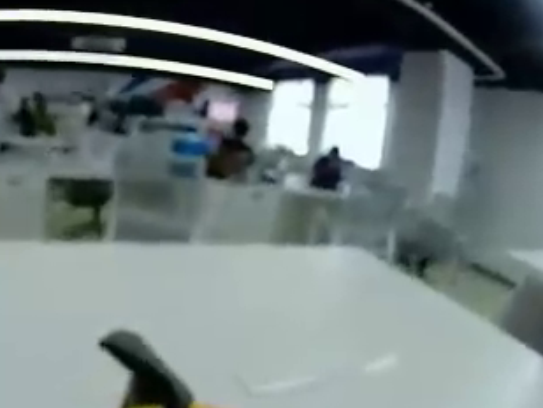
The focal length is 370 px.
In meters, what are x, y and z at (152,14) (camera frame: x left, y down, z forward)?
(1.497, -2.714, 4.611)

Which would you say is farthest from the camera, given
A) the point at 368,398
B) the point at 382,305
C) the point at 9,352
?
the point at 382,305

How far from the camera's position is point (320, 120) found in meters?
6.70

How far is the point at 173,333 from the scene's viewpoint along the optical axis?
0.54m

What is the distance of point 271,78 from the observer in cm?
687.9

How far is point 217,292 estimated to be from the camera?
72.6cm

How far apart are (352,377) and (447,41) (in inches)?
185.65

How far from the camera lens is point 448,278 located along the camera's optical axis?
386.3cm

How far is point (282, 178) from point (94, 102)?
14.410 feet

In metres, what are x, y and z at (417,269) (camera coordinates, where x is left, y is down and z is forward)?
(-1.466, 0.589, 3.458)

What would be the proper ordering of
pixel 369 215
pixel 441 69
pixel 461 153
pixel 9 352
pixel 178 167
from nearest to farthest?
pixel 9 352
pixel 178 167
pixel 369 215
pixel 441 69
pixel 461 153

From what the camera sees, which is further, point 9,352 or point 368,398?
point 368,398

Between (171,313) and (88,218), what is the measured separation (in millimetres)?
2162

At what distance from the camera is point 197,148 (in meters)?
2.42

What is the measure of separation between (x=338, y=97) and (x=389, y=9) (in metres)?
2.64

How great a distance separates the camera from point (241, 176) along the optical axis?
102.21 inches

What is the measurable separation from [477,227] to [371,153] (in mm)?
1978

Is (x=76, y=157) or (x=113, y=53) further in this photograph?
(x=113, y=53)

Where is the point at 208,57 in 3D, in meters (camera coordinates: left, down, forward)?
(1.006, -2.655, 6.318)

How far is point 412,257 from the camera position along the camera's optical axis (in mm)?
3458

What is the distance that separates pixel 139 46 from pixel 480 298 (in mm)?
6161

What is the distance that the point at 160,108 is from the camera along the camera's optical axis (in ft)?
20.19

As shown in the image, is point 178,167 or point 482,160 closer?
point 178,167
